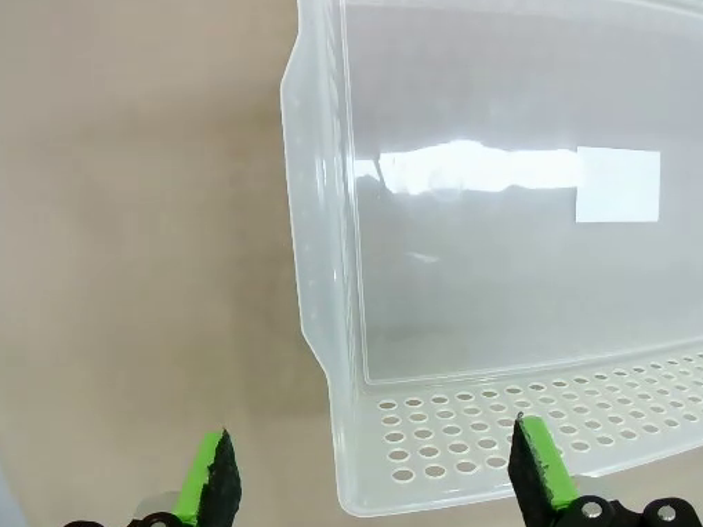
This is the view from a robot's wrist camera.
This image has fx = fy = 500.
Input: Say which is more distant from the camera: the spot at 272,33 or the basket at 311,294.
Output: The spot at 272,33
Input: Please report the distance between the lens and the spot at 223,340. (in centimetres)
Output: 22.3 cm
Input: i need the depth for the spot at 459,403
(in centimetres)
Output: 22.7 cm
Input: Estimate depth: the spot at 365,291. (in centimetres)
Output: 23.0 cm
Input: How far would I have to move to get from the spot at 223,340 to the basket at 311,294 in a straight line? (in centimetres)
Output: 9.3 cm
